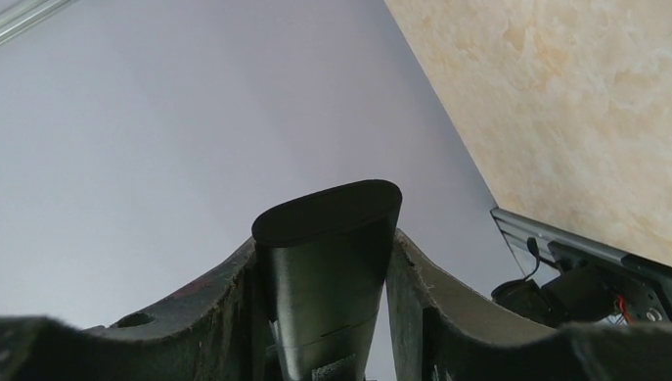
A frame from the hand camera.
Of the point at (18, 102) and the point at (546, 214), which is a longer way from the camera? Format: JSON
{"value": "point at (18, 102)"}

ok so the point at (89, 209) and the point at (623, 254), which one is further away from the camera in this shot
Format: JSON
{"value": "point at (89, 209)"}

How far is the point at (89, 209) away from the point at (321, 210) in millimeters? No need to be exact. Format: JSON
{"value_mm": 802}

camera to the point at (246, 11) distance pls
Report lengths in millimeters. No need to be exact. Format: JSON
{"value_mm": 755}

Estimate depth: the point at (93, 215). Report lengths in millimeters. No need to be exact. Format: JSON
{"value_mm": 782}

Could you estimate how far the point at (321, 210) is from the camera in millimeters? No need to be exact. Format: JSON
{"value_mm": 116}

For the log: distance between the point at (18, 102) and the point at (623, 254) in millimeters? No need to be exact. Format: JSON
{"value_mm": 959}

